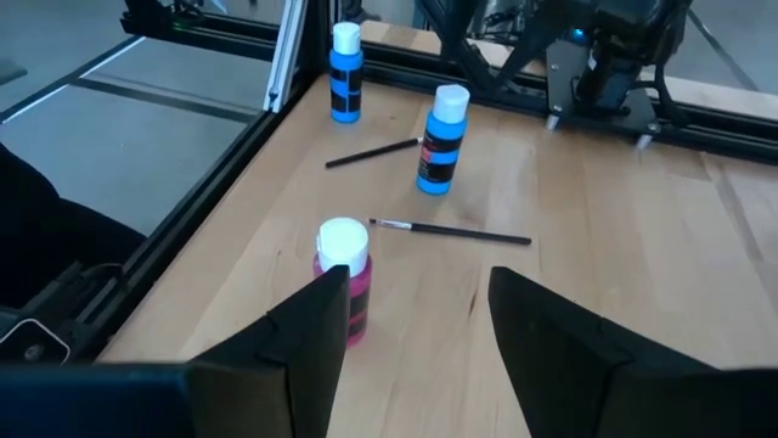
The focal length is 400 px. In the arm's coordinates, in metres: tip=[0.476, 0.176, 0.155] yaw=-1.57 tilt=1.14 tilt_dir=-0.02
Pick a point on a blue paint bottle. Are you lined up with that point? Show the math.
Blue paint bottle: at (446, 119)
Where the gripper would land if it went straight down: below the image
Error right in the image ≈ 0.041 m
Error up in the image ≈ 0.216 m
Image right, in the arm's axes = (cos(yaw), sin(yaw)) = (cos(-1.57), sin(-1.57)) = (0.001, -1.000)
Image up, in the arm's axes = (-sin(yaw), cos(yaw)) = (1.000, 0.001)
Move = error right * image right + error up * image up = 0.041 * (0.001, -1.000) + 0.216 * (1.000, 0.001) = (0.216, -0.041) m
Goal = tip + move = (0.476, 0.176) + (0.216, -0.041) = (0.692, 0.135) m
Distance to move = sqrt(0.216^2 + (-0.041)^2) = 0.220 m
Lined up (within 0.02 m)? 0.220 >= 0.02, so no
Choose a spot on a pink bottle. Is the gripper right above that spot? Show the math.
Pink bottle: at (342, 239)
Where the gripper would land if it went straight down: below the image
Error right in the image ≈ -0.031 m
Error up in the image ≈ 0.072 m
Image right, in the arm's axes = (cos(yaw), sin(yaw)) = (cos(-1.57), sin(-1.57)) = (0.001, -1.000)
Image up, in the arm's axes = (-sin(yaw), cos(yaw)) = (1.000, 0.001)
Move = error right * image right + error up * image up = -0.031 * (0.001, -1.000) + 0.072 * (1.000, 0.001) = (0.072, 0.031) m
Goal = tip + move = (0.476, 0.176) + (0.072, 0.031) = (0.548, 0.207) m
Distance to move = sqrt(0.072^2 + 0.031^2) = 0.078 m
Lined up (within 0.02 m)? 0.078 >= 0.02, so no
